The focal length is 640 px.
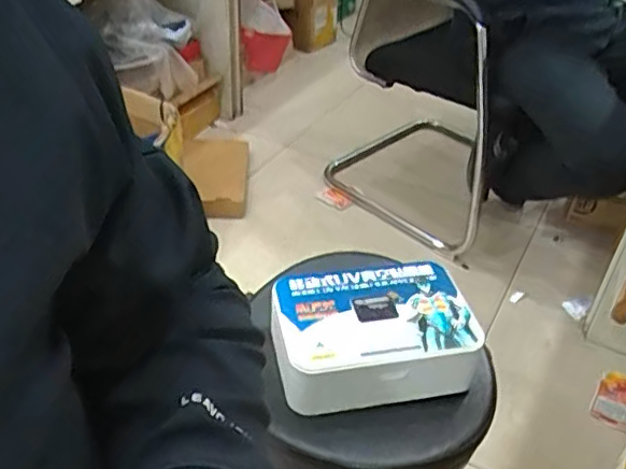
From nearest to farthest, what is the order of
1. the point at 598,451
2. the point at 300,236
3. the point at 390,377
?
the point at 390,377, the point at 598,451, the point at 300,236

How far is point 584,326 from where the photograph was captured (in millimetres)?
1509

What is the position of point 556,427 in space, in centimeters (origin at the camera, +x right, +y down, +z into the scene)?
(50.3, 39.8, 132.1)

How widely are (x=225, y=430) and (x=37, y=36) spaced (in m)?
0.177

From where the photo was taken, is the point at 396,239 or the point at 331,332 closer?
the point at 331,332

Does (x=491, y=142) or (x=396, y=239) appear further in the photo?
(x=396, y=239)

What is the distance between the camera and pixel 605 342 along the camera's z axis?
58.13 inches

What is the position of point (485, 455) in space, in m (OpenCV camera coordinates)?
(0.342, 0.438, 1.269)

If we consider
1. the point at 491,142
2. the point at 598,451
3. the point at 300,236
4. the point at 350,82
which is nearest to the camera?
the point at 598,451

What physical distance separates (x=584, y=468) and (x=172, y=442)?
1156 millimetres

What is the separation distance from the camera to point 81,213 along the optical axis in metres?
0.226

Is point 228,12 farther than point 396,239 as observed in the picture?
Yes

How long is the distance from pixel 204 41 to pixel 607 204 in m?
1.363

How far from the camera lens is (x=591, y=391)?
1371 millimetres

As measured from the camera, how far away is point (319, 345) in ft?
2.314

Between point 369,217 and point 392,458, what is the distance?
1270 mm

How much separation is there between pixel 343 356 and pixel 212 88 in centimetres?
171.5

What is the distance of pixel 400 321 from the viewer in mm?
747

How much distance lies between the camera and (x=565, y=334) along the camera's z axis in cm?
152.0

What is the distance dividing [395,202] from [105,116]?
71.29 inches

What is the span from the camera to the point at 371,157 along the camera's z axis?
83.31 inches

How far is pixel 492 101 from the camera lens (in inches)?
58.43

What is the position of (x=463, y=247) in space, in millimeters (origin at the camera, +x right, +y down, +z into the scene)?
(405, 36, 1726)
